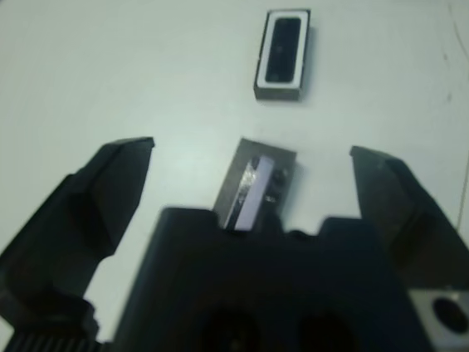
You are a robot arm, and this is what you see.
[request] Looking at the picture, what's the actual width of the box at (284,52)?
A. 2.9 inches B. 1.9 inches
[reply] B. 1.9 inches
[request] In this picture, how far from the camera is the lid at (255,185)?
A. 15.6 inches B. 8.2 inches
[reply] B. 8.2 inches
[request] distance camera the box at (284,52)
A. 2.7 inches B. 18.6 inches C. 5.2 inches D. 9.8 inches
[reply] D. 9.8 inches
